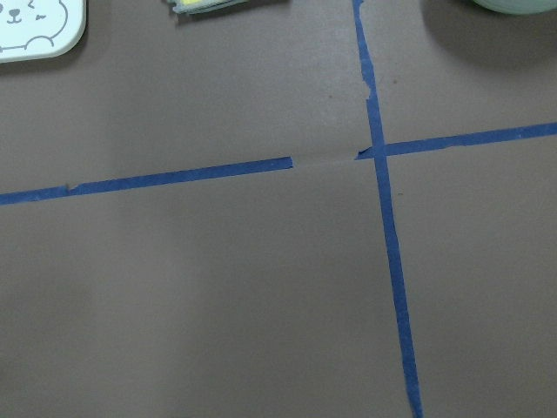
**For this image, determine the depth of point (33, 37).**
36.2 cm

**For this image, determine the depth of point (380, 367).**
30.9 cm

**For this image, determine the depth of point (103, 63).**
35.7 cm

